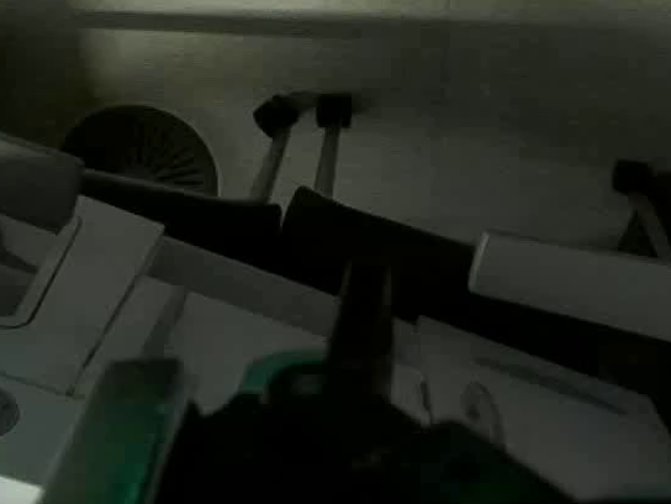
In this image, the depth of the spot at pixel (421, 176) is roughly 1318 mm.
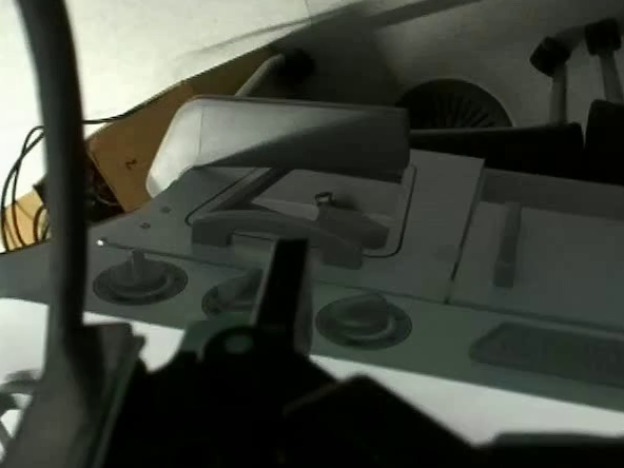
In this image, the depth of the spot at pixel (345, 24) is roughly 1247 mm.
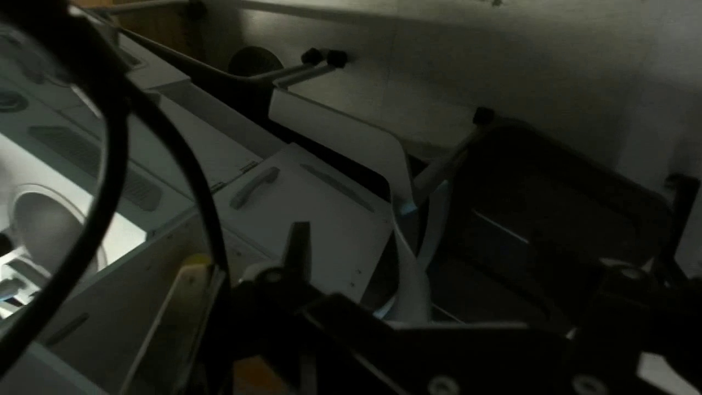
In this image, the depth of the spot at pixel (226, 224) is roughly 537 mm.
